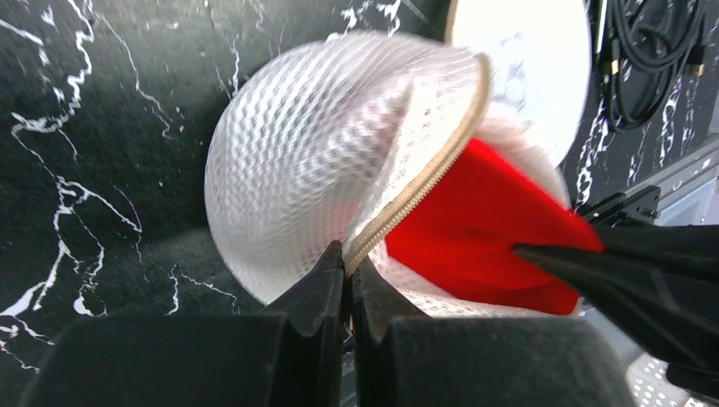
The arm's lateral step to align the jaws with the zip is 2.1cm to the right.
The zip lies at roughly 10.3cm from the camera.
